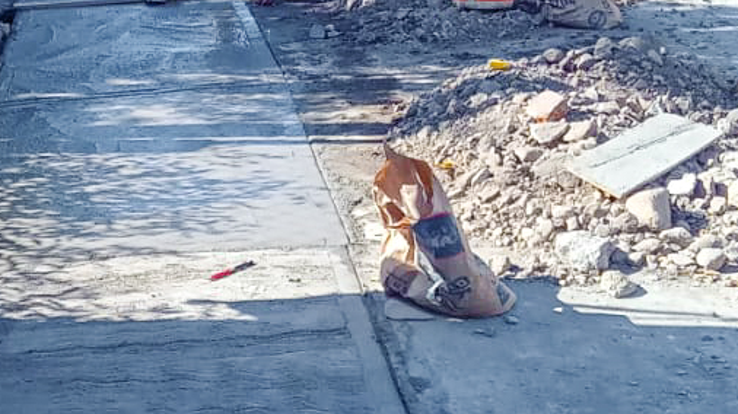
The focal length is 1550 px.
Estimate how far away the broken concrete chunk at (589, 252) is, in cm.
521.1
